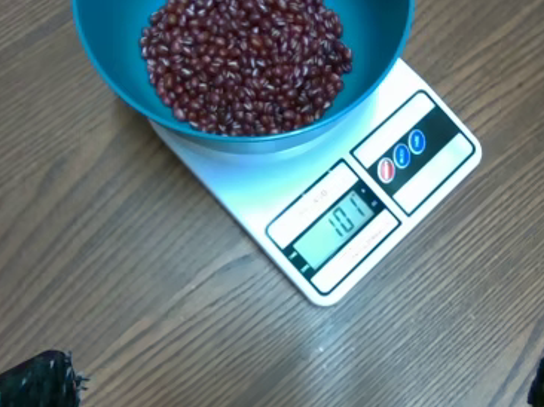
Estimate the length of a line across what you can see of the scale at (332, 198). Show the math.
Physical span ≈ 15.1 cm
Edge pixels: (238, 220), (408, 65)
Apparent span = √((408 − 238)² + (220 − 65)²) = 230 px
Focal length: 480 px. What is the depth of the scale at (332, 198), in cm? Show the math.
Depth = focal length × physical span ÷ apparent span = 480 × 15.1 ÷ 230 = 31.5 cm
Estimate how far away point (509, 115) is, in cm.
34.2
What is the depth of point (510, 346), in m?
0.303
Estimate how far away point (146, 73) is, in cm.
27.8
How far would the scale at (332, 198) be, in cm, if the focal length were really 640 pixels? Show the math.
Depth = focal length × physical span ÷ apparent span = 640 × 15.1 ÷ 230 = 42.0 cm
